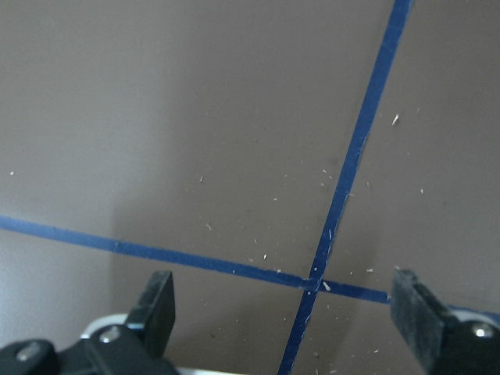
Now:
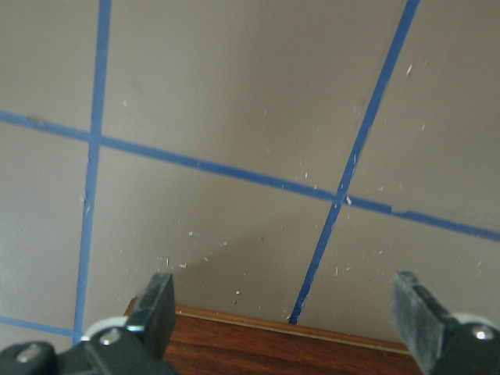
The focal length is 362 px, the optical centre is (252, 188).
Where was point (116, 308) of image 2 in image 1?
out of view
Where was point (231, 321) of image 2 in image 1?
out of view
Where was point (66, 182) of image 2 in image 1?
out of view
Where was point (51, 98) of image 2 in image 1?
out of view
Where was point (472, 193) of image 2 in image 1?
out of view
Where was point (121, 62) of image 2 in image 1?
out of view
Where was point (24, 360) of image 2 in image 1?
on the gripper
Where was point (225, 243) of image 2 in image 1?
hidden
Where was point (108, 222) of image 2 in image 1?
out of view
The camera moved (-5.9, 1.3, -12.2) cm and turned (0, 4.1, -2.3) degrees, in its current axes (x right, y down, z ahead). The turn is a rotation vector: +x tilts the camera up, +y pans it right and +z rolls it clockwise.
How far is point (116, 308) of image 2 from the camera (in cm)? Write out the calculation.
Match in image 1: out of view, so can't triangulate
Depth by eye: about 39.6 cm
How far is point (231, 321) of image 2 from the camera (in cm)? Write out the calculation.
Match in image 1: out of view, so can't triangulate
Depth by eye: about 40.3 cm
